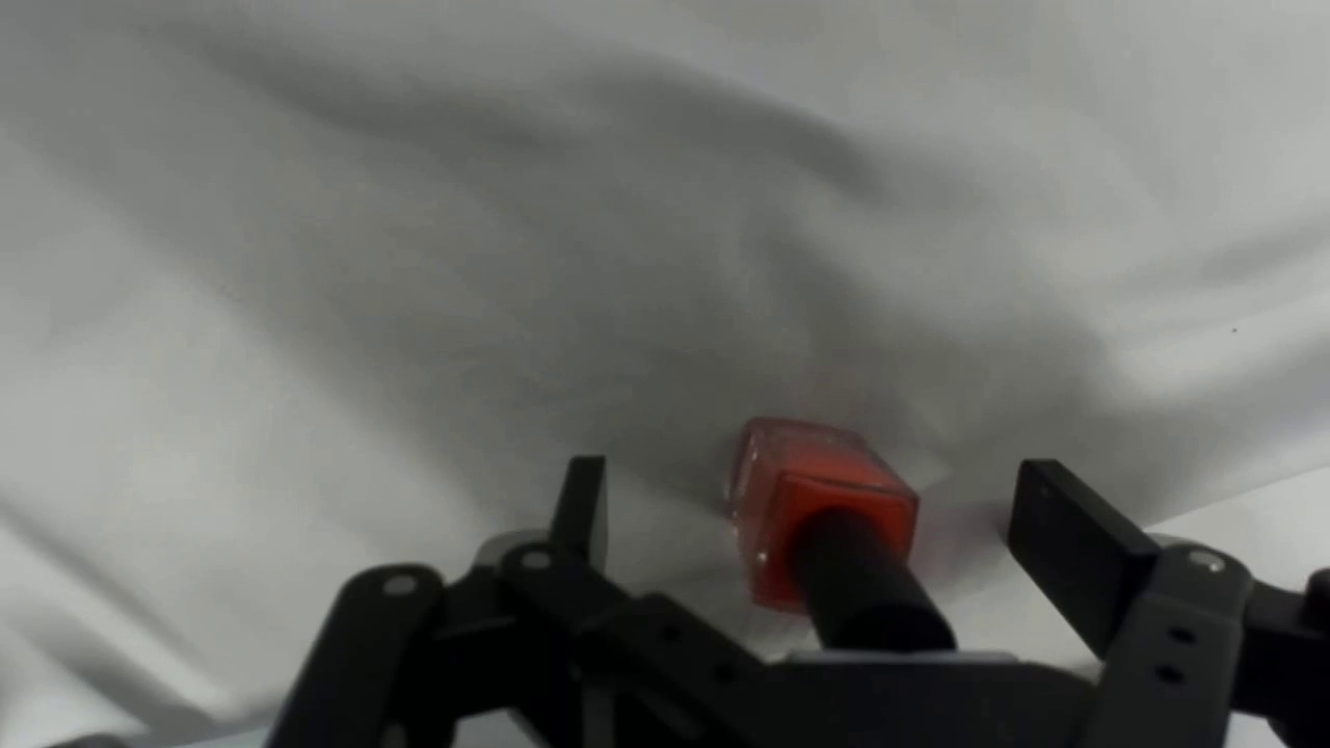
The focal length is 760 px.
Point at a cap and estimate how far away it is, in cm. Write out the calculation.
Pixel: (873, 595)
Edges: (816, 631), (907, 567)
Size in pixels = √((907 − 816)² + (631 − 567)²) = 111 px
Real size ≈ 1.8 cm
Depth = focal length × real size / size in pixels = 760 × 1.8 / 111 = 12.3 cm
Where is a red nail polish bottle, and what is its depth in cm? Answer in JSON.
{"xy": [816, 497], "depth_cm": 13.7}
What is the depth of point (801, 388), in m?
0.173
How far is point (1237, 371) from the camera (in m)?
0.172
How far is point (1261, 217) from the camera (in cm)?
16.5
